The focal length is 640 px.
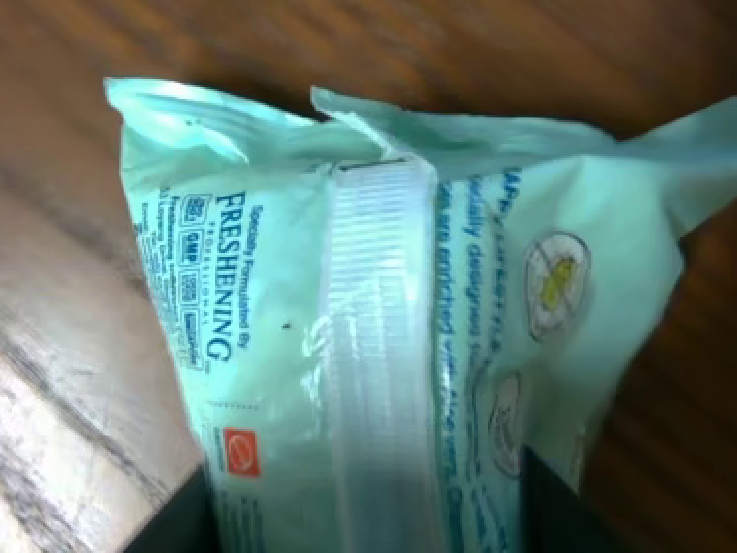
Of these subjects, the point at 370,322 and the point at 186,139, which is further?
the point at 186,139

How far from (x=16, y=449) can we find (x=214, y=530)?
0.165 feet

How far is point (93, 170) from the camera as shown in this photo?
0.104 m

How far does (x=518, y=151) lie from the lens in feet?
0.296

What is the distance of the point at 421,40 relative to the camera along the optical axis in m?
0.102

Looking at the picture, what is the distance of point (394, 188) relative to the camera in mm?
76

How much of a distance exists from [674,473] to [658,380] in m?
0.016

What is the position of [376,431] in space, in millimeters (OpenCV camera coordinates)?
(1, 18, 75)

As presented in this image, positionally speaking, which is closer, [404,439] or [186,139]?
[404,439]

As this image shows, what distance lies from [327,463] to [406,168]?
3.6cm

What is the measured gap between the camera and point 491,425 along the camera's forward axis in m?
0.080

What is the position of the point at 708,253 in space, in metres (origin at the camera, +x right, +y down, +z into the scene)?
(0.055, -0.004, 0.105)

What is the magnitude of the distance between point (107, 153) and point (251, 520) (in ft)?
0.208

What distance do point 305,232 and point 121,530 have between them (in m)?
0.068

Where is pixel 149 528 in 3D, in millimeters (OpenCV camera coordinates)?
(-25, 29, 74)

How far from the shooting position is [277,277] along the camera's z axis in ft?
0.253

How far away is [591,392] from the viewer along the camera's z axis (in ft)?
0.322

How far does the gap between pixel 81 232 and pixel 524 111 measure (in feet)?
0.246

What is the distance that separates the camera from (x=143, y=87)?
98mm

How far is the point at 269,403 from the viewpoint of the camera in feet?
0.252

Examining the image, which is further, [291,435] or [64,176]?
[64,176]
